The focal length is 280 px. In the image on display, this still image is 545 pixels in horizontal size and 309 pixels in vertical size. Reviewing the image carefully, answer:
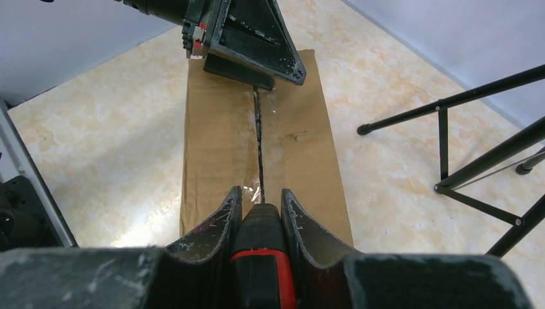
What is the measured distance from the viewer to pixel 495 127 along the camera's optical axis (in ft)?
1.678

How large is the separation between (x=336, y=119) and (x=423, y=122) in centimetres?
16.3

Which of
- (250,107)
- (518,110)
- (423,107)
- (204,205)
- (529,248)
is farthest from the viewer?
(518,110)

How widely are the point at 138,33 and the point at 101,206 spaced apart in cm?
37.6

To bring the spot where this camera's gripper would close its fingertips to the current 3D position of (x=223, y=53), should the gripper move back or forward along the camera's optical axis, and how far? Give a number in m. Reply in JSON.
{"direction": "forward", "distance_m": 0.047}

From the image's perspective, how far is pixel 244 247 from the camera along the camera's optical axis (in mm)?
83

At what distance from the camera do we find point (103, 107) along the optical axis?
0.502 metres

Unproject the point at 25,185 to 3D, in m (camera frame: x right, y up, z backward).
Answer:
(-0.383, -0.044, -0.425)

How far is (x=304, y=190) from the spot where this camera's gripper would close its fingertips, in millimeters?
114

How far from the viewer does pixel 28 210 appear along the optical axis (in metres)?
0.407

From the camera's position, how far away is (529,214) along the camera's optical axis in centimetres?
27.5

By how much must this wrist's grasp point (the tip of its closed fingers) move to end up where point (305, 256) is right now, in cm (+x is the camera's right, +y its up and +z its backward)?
(1.2, -0.4, 8.2)

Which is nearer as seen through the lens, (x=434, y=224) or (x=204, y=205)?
(x=204, y=205)

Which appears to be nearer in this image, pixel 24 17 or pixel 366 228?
pixel 366 228

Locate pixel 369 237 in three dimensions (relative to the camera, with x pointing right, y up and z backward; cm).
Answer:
(14.5, -12.2, -41.6)

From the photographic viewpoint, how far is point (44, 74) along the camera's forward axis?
536 mm

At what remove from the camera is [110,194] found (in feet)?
1.420

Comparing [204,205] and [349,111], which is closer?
[204,205]

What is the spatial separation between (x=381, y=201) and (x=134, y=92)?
1.574 feet

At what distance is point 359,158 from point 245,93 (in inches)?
10.06

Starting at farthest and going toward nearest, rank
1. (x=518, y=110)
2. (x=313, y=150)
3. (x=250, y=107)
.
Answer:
(x=518, y=110) > (x=250, y=107) > (x=313, y=150)

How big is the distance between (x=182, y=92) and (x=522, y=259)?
61.7cm

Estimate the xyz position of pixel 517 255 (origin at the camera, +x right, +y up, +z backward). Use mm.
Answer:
(366, -148, -411)

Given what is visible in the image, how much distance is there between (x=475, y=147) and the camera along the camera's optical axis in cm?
49.1

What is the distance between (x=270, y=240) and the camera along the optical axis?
0.088 metres

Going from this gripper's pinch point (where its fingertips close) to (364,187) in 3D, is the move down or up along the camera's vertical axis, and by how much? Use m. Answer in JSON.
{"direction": "down", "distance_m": 0.029}

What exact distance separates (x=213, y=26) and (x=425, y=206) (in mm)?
415
